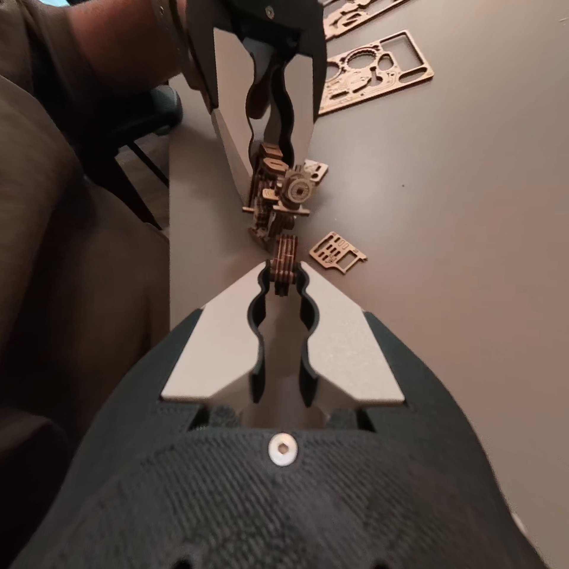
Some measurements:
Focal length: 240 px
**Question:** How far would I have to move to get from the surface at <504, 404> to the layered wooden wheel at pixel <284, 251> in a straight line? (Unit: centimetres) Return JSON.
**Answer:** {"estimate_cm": 15.1}

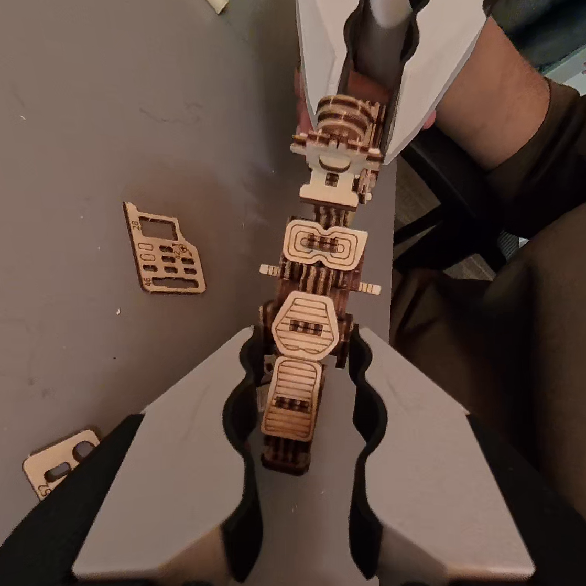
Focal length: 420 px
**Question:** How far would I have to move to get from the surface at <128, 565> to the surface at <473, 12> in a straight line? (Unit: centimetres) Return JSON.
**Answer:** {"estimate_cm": 19.5}

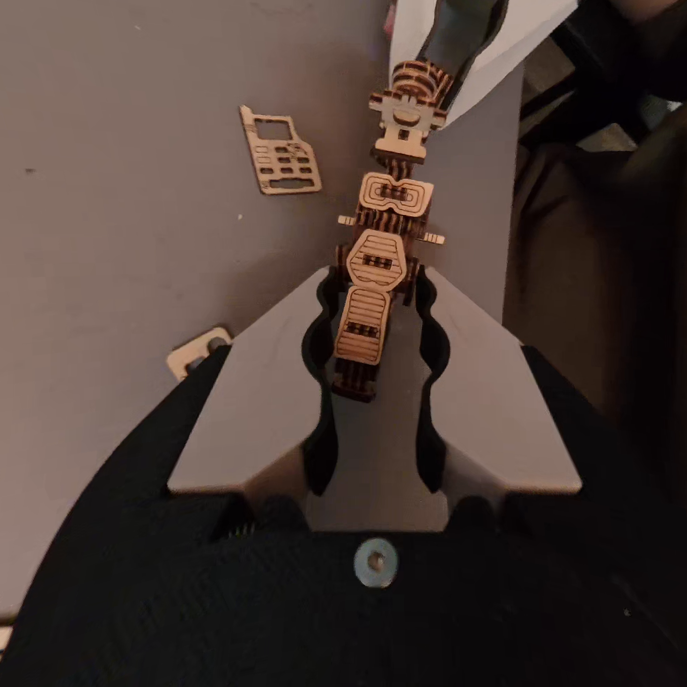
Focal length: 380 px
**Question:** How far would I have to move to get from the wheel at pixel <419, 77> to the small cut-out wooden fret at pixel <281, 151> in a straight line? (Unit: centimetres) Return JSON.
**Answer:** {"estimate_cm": 6.8}

